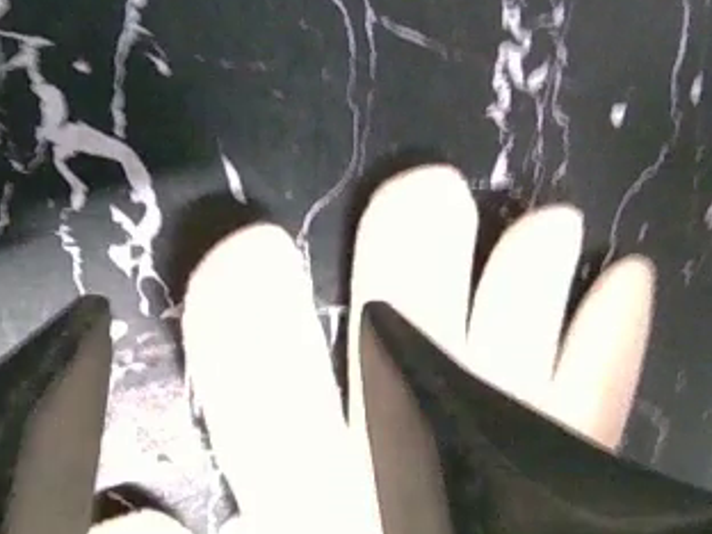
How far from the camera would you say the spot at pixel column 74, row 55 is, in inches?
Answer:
about 6.0 inches
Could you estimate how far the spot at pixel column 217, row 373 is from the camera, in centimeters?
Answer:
about 18.0 centimeters
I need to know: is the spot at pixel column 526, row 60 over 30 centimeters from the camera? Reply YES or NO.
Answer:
NO
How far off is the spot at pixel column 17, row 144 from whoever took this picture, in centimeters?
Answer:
about 15.3 centimeters
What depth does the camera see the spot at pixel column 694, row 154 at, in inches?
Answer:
about 9.6 inches
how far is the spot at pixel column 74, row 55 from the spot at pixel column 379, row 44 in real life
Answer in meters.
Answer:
about 0.064 meters
